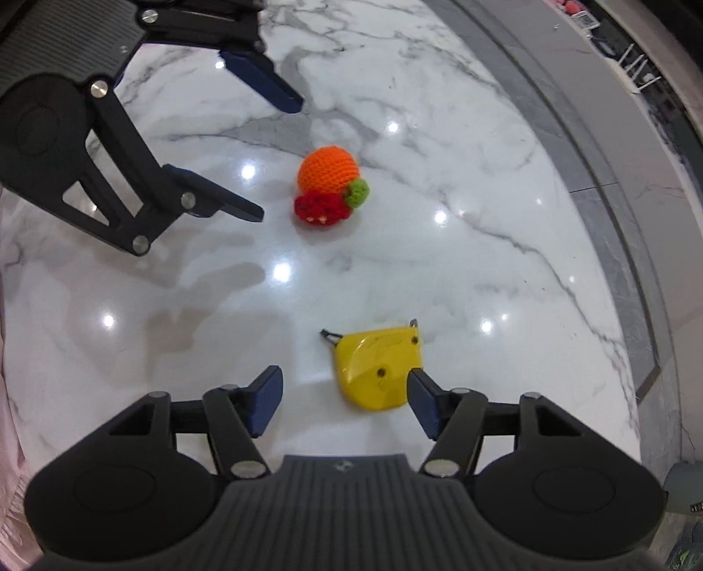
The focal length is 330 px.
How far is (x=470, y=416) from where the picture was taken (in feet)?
0.26

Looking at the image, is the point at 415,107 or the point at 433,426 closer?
the point at 433,426

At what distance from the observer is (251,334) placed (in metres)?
0.18

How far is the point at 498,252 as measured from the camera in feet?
0.75

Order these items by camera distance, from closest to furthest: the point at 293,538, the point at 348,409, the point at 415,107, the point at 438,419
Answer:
the point at 293,538, the point at 438,419, the point at 348,409, the point at 415,107

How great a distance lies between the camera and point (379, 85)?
0.25 m

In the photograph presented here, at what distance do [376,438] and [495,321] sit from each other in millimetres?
113

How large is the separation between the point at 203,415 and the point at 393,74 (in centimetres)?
30.6

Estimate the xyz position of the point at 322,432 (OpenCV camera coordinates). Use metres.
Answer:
(-0.017, 0.076, 0.175)

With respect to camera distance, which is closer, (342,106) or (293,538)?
(293,538)

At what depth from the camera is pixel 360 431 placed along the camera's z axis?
18.0cm

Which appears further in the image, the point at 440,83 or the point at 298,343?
the point at 440,83

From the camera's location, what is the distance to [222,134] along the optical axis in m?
0.20

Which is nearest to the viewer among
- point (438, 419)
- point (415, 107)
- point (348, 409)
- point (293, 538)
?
point (293, 538)

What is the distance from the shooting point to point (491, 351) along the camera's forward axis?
0.21 metres

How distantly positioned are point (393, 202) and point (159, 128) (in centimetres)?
18.6

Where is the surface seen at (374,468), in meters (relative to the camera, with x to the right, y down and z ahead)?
(0.004, 0.032, 0.057)

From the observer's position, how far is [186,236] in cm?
18.1

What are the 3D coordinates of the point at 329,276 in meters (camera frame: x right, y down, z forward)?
(-0.013, -0.013, 0.195)

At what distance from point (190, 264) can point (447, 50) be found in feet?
1.16

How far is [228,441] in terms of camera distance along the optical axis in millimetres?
66

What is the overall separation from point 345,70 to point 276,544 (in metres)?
0.32

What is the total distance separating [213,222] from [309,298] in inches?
3.01
